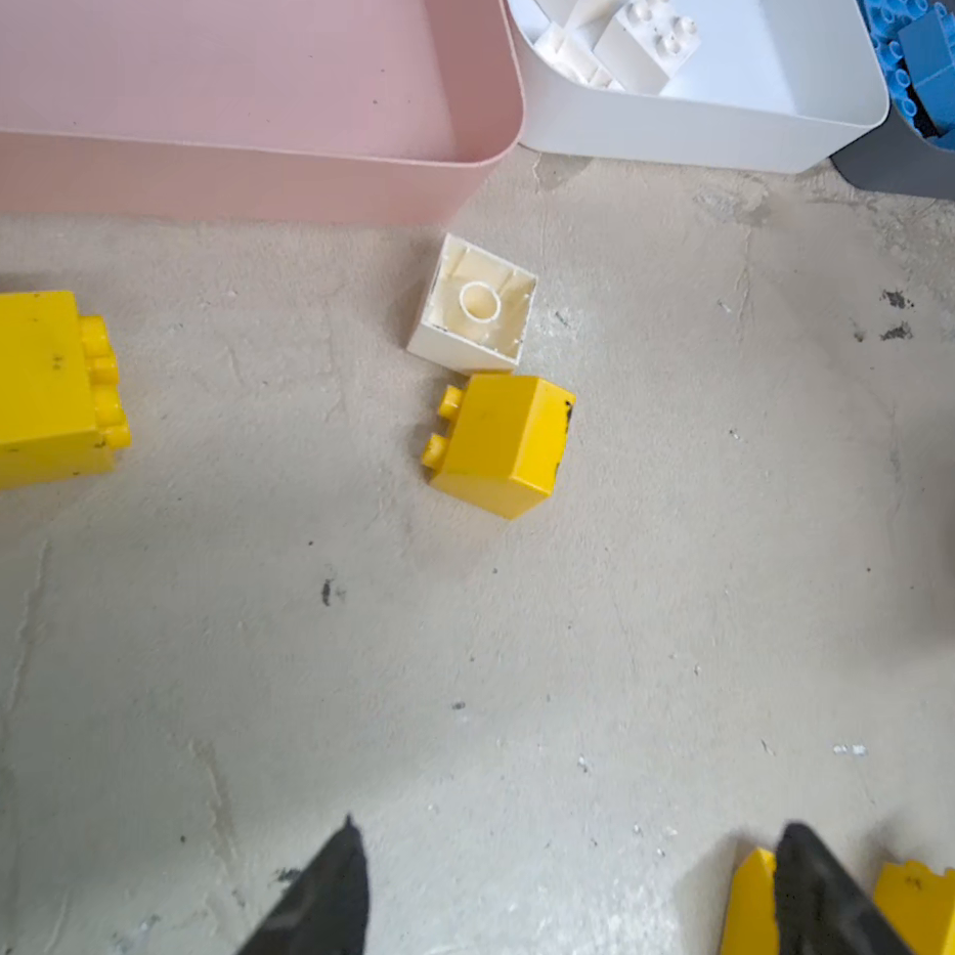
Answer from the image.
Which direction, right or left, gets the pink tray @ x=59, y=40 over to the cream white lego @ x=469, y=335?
right
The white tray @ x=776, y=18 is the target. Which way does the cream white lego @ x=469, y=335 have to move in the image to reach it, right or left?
right
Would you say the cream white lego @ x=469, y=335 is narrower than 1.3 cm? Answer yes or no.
No.
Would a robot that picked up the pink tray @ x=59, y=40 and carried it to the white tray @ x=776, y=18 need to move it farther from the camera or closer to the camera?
farther
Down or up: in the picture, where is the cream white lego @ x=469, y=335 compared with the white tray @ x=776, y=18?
down
